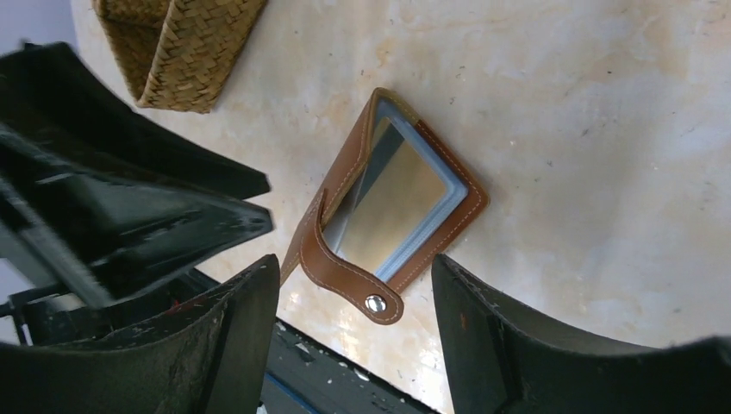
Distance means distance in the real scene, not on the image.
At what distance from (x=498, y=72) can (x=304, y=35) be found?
13.4cm

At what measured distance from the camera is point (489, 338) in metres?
0.08

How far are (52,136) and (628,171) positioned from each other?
8.52 inches

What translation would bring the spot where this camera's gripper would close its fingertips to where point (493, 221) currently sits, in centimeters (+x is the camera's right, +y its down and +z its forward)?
(6.6, -1.5, 3.1)

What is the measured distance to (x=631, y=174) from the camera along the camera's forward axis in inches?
5.51

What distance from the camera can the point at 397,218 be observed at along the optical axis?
20.9cm

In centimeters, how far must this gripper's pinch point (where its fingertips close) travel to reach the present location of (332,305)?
13.7

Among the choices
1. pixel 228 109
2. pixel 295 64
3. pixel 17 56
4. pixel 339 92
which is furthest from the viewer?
pixel 228 109

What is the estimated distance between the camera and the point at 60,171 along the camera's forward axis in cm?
13.6

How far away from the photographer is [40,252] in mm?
148

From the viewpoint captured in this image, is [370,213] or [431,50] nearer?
[431,50]

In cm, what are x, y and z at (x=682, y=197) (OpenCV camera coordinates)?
(11.3, -0.4, 13.2)

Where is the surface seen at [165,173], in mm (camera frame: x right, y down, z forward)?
(-107, -19, 198)

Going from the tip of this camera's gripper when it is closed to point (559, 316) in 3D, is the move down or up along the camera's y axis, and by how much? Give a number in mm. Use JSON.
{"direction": "down", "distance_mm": 28}

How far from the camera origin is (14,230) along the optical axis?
0.14 m

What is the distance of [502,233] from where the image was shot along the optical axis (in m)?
0.18

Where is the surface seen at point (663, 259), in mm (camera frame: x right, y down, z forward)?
(112, 19, 138)

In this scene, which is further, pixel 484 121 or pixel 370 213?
pixel 370 213

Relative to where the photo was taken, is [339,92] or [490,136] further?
[339,92]

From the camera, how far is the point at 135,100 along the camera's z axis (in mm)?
290

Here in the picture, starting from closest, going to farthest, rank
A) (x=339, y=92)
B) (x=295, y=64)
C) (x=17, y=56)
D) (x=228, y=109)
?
(x=17, y=56), (x=339, y=92), (x=295, y=64), (x=228, y=109)

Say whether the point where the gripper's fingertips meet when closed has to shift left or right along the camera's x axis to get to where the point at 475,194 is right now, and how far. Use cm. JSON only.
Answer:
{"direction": "right", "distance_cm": 5.6}

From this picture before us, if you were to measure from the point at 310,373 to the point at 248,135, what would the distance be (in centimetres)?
20.2

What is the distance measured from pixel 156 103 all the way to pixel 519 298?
11.22 inches

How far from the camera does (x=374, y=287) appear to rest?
16.6cm

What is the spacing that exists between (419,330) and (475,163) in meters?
0.11

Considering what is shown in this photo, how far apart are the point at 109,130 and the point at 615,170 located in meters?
0.23
